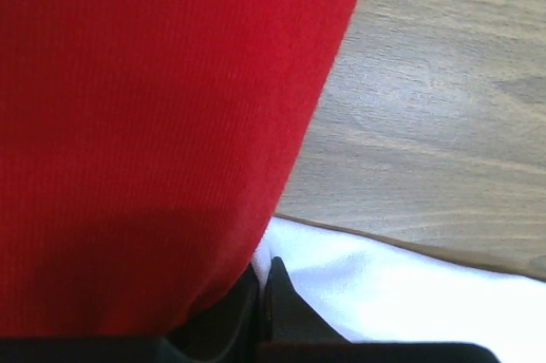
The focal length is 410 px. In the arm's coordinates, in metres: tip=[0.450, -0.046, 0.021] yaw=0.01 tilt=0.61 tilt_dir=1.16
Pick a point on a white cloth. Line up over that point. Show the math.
White cloth: at (375, 290)
Going straight down, the gripper lands at: (262, 261)
Gap right in the picture ≈ 0.048 m
Gap up in the picture ≈ -0.018 m
Picture right, in the arm's axes = (cos(yaw), sin(yaw)) = (cos(0.01), sin(0.01)) = (1.000, 0.010)
Picture up, in the arm's axes = (-sin(yaw), cos(yaw)) = (-0.010, 1.000)
Move = gap right · picture right + gap up · picture up = 0.048 · (1.000, 0.010) + (-0.018) · (-0.010, 1.000) = (0.048, -0.018) m
Target = tip + move = (0.450, -0.046) + (0.048, -0.018) = (0.498, -0.064) m
Distance to move = √(0.048² + (-0.018)²) = 0.051 m
Lined up already (within 0.02 m)? 0.051 ≥ 0.02, so no
